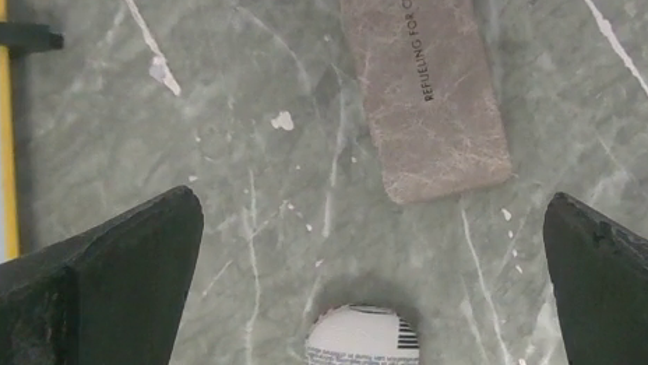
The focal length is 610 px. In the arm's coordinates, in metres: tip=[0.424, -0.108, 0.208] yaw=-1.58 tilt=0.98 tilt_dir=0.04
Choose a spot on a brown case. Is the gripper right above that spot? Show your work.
Brown case: at (414, 37)
Spot straight below the gripper: (409, 189)
Error right in the image ≈ 0.002 m
Error up in the image ≈ 0.077 m
Image right, in the arm's axes = (cos(yaw), sin(yaw)) = (cos(-1.58), sin(-1.58)) = (-0.009, -1.000)
Image up, in the arm's axes = (-sin(yaw), cos(yaw)) = (1.000, -0.009)
Move = error right * image right + error up * image up = 0.002 * (-0.009, -1.000) + 0.077 * (1.000, -0.009) = (0.077, -0.003) m
New position = tip + move = (0.424, -0.108) + (0.077, -0.003) = (0.501, -0.111) m
Distance to move = sqrt(0.077^2 + (-0.003)^2) = 0.077 m
Lined up (within 0.02 m)? 0.077 >= 0.02, so no
